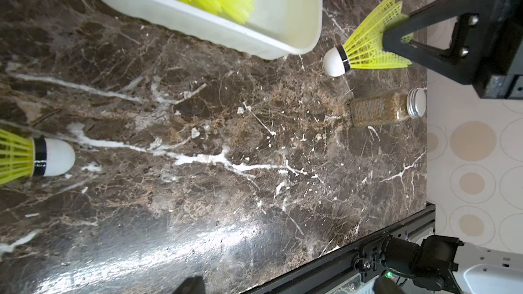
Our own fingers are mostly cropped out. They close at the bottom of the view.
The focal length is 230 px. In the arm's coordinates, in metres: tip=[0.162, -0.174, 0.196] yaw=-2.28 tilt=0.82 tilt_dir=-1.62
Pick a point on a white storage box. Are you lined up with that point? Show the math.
White storage box: pixel (280, 30)
Going straight down, the gripper lands at: (169, 207)
Gap right in the image ≈ 0.144 m
Gap up in the image ≈ 0.216 m
Image right, in the arm's axes = (cos(yaw), sin(yaw)) = (cos(-2.28), sin(-2.28)) = (-0.651, -0.759)
Image up, in the arm's axes = (-sin(yaw), cos(yaw)) = (0.759, -0.651)
Move = gap right · image right + gap up · image up = 0.144 · (-0.651, -0.759) + 0.216 · (0.759, -0.651) = (0.070, -0.250) m
Target = tip + move = (0.162, -0.174) + (0.070, -0.250) = (0.232, -0.424) m
Distance to move = √(0.070² + (-0.250)²) = 0.260 m
Lined up (within 0.02 m)? 0.260 ≥ 0.02, so no
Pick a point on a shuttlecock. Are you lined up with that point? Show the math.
Shuttlecock: pixel (361, 53)
Going straight down, the gripper lands at: (169, 207)
Gap right in the image ≈ 0.136 m
Gap up in the image ≈ 0.142 m
Image right, in the arm's axes = (cos(yaw), sin(yaw)) = (cos(-2.28), sin(-2.28)) = (-0.651, -0.759)
Image up, in the arm's axes = (-sin(yaw), cos(yaw)) = (0.759, -0.651)
Move = gap right · image right + gap up · image up = 0.136 · (-0.651, -0.759) + 0.142 · (0.759, -0.651) = (0.019, -0.196) m
Target = tip + move = (0.162, -0.174) + (0.019, -0.196) = (0.181, -0.370) m
Distance to move = √(0.019² + (-0.196)²) = 0.197 m
Lined up (within 0.02 m)? 0.197 ≥ 0.02, so no
